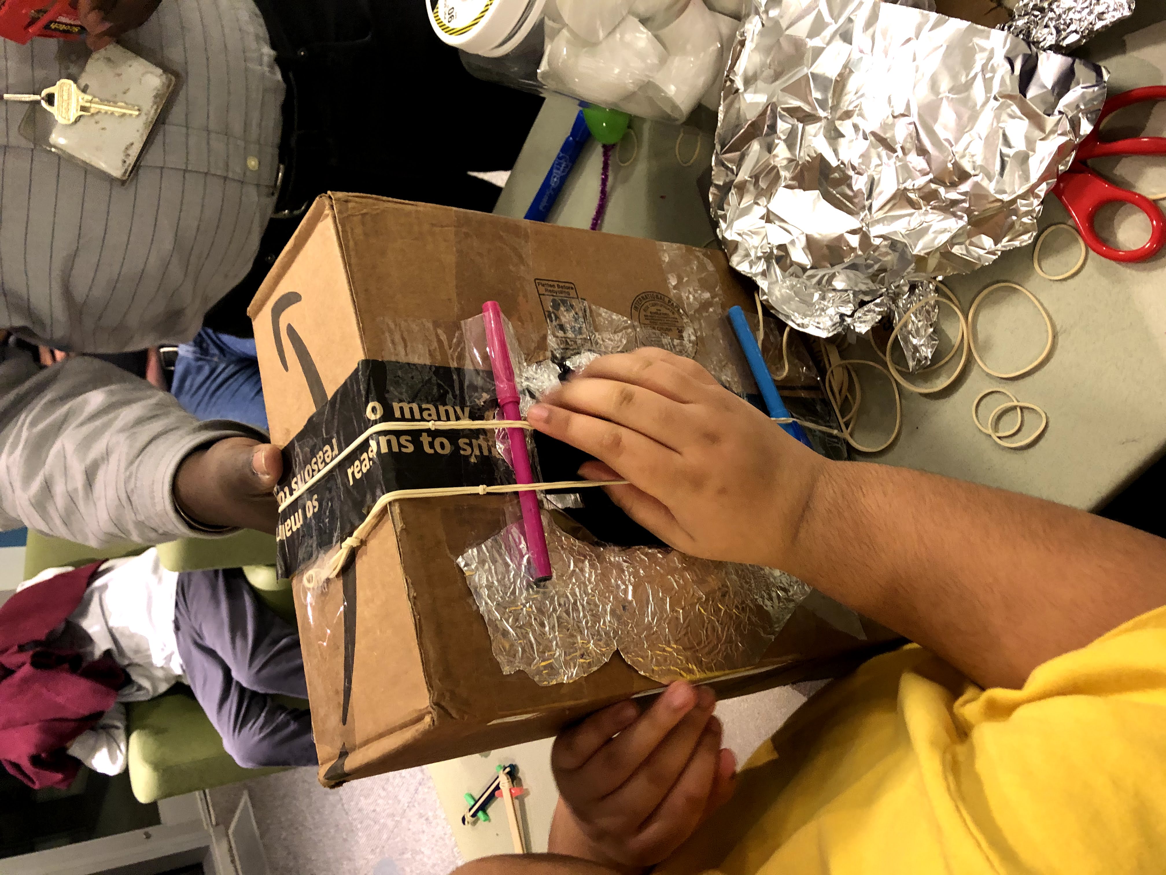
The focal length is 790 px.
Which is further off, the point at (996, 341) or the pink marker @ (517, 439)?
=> The point at (996, 341) lies farther out.
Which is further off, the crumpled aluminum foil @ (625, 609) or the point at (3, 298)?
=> The point at (3, 298) lies farther out.
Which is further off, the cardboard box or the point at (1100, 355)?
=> The point at (1100, 355) lies farther out.
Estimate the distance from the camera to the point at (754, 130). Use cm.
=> 45.5 centimetres from the camera.
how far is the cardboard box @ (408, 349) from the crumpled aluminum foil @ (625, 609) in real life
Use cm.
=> 16.5 centimetres
